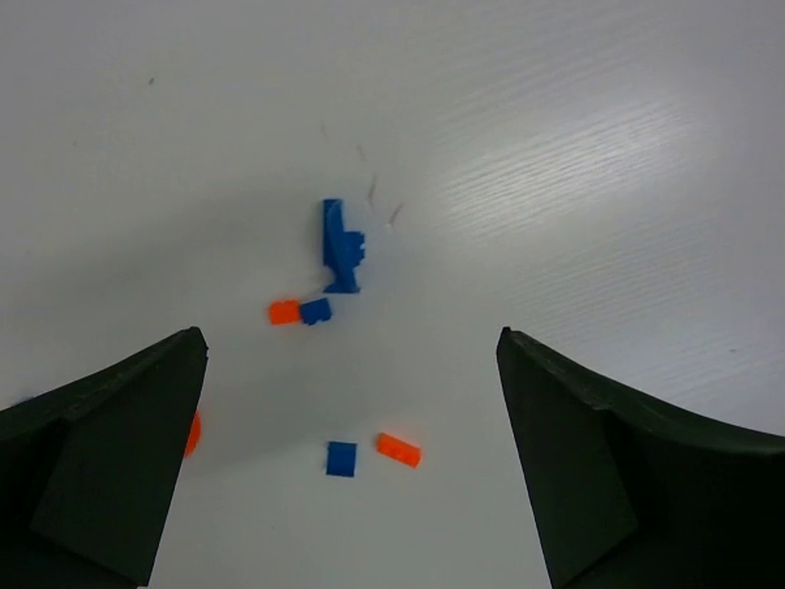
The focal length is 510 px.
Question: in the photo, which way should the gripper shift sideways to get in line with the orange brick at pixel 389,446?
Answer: Right.

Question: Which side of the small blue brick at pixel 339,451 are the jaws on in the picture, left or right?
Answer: Right.

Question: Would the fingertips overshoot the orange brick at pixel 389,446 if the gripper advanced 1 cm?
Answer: No.

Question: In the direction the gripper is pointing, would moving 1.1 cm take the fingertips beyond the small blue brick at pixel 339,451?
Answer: No.

